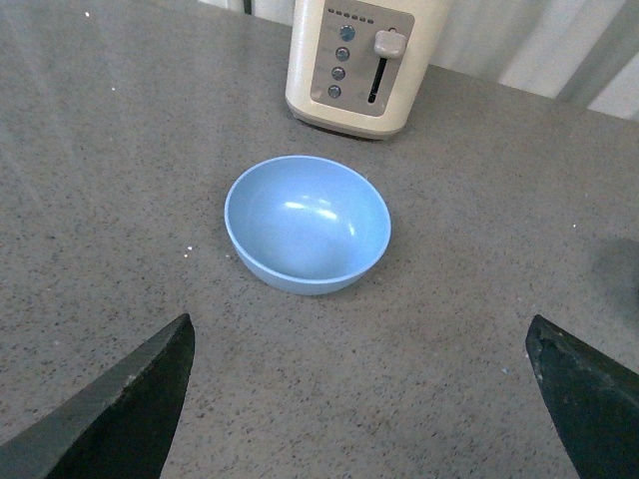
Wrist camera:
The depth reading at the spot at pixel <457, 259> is 389 mm.
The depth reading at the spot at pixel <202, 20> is 629 mm.
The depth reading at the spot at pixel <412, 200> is 435 mm.
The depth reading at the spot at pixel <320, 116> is 455 mm.
